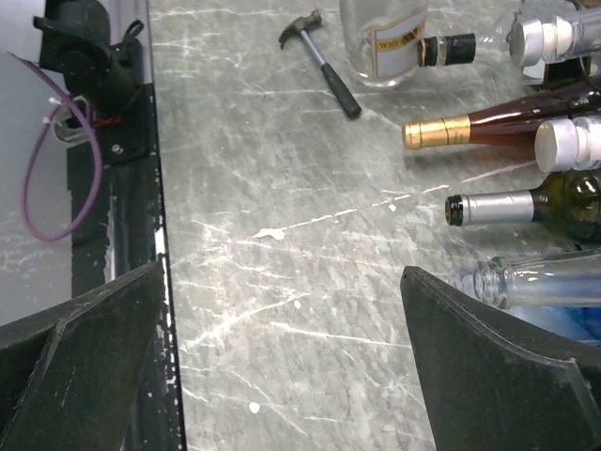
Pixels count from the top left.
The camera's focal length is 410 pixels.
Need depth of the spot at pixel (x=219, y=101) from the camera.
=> 52.5 centimeters
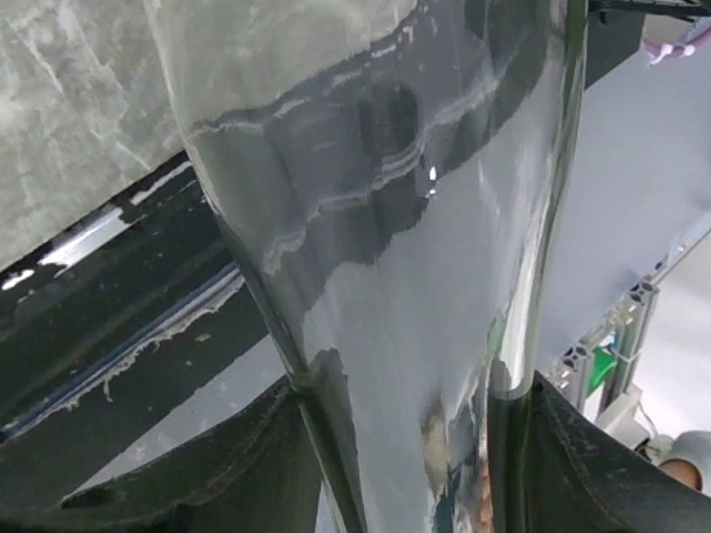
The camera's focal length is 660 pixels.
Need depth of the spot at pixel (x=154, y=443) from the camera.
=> 35.3 centimeters
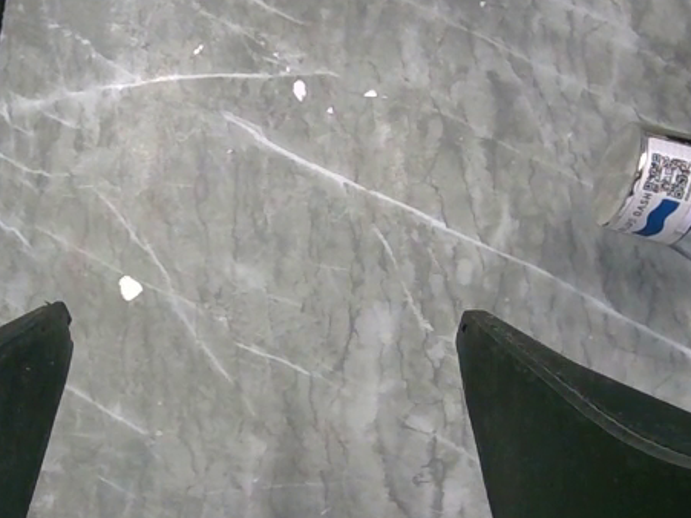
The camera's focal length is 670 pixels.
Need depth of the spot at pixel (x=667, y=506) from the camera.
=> 7.0 centimeters
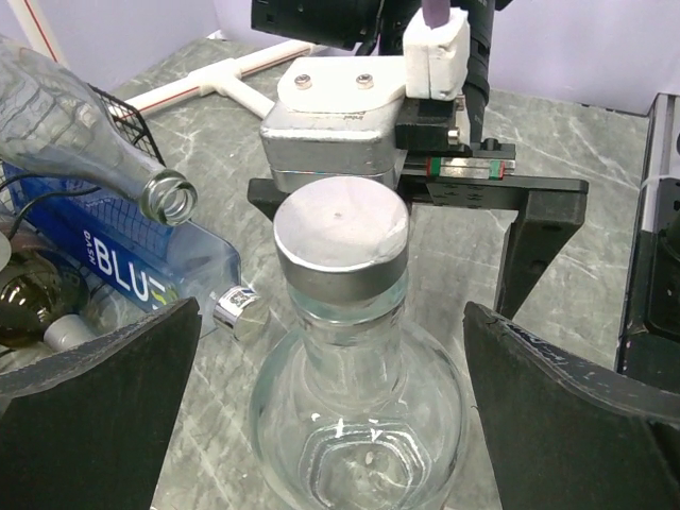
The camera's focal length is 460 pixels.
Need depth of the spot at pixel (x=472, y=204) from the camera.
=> 19.7 centimeters
